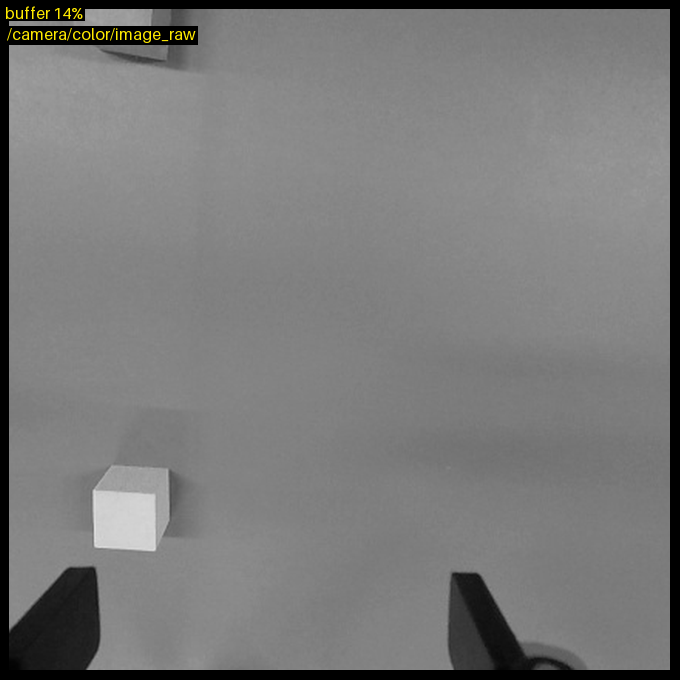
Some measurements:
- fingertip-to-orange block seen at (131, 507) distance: 17.6 inches.
